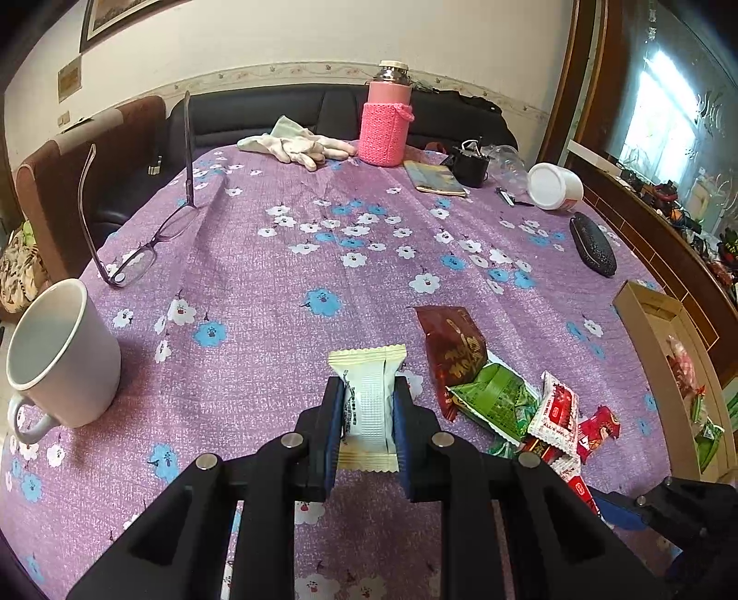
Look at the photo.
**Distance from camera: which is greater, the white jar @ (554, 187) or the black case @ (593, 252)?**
The white jar

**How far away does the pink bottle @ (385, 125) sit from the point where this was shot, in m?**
Roughly 0.378 m

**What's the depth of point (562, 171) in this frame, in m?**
Roughly 0.365 m

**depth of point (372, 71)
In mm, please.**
Roughly 1103 mm

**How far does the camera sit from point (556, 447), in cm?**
Roughly 12.5 cm

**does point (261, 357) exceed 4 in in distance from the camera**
Yes

